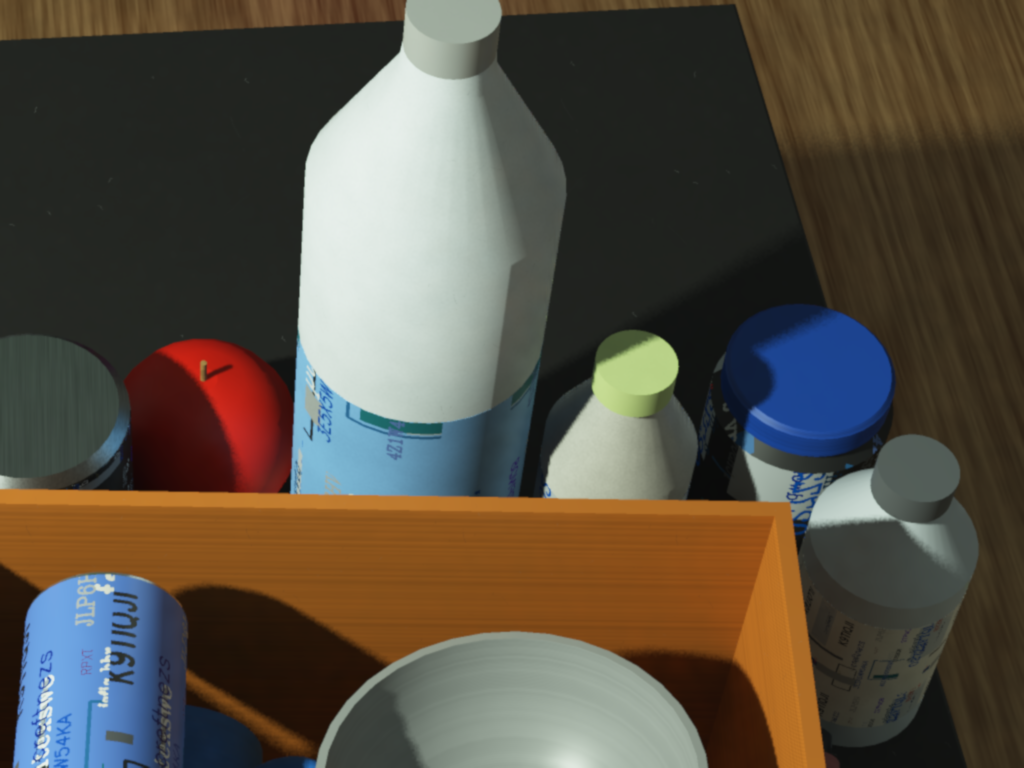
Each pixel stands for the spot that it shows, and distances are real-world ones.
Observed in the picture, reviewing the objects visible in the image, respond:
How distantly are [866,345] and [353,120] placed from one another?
0.840 ft

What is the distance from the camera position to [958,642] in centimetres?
186.8

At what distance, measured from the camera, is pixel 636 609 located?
0.939 meters

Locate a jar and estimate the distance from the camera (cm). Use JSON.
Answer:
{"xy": [793, 410], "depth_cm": 100.3}

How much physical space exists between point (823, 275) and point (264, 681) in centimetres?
116.7

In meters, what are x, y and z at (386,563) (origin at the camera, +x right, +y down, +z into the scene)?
(-0.043, 0.061, 0.910)

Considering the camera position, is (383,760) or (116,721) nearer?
(116,721)

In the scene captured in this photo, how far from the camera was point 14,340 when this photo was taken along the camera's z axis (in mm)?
990

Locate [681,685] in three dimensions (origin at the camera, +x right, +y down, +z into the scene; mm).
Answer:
(62, 111, 981)

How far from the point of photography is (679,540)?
35.69 inches

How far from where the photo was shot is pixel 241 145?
3.972 feet

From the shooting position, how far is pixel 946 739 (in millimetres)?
1049

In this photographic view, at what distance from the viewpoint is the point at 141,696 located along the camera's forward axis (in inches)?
32.86

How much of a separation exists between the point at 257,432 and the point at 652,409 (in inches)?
6.67

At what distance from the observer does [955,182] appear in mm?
2143

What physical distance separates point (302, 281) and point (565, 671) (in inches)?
6.41

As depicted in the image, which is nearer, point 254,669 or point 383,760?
point 383,760

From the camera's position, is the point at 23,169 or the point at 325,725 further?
the point at 23,169
